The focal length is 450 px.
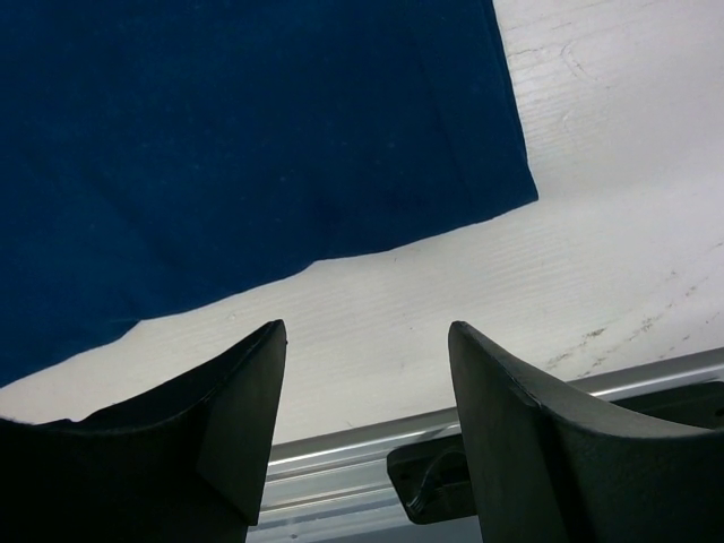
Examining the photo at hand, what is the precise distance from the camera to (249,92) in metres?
0.17

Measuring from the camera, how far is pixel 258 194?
0.18m

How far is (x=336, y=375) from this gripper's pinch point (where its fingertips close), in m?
0.10

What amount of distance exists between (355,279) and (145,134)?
106 mm

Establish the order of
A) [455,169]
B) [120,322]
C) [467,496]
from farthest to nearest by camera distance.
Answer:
[467,496]
[120,322]
[455,169]

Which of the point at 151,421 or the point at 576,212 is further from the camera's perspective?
the point at 576,212

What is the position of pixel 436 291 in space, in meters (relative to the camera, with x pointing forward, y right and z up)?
(0.214, 0.031, -0.006)

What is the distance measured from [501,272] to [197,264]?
0.459 ft

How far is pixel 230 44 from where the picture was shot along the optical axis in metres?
0.16

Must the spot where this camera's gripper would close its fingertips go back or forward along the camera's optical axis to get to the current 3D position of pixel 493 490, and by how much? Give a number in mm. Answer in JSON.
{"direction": "back", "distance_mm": 52}

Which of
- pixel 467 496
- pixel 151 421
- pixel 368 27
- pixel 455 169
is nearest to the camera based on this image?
pixel 151 421

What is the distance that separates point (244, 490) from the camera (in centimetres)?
10.2

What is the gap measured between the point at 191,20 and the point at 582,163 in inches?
6.21

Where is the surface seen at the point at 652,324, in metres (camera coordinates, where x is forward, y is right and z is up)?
(0.226, 0.144, -0.023)

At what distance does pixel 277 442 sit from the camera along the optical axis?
0.885 feet

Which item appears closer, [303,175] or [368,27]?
[368,27]

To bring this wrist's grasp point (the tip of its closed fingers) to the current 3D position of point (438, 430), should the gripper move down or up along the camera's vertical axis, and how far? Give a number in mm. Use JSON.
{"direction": "down", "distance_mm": 72}

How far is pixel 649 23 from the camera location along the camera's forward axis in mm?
156

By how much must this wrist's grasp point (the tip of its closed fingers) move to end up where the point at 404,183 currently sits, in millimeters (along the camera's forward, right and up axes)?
(34, 15, 57)

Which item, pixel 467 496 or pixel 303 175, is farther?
pixel 467 496

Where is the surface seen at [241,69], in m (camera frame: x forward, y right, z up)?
(0.161, -0.047, 0.076)

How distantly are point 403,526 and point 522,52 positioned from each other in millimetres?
299

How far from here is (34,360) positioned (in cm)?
23.1

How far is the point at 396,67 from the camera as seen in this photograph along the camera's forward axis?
161 mm

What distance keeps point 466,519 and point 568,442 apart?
28.1 cm

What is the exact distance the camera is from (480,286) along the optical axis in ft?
0.70

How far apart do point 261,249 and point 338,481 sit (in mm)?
171
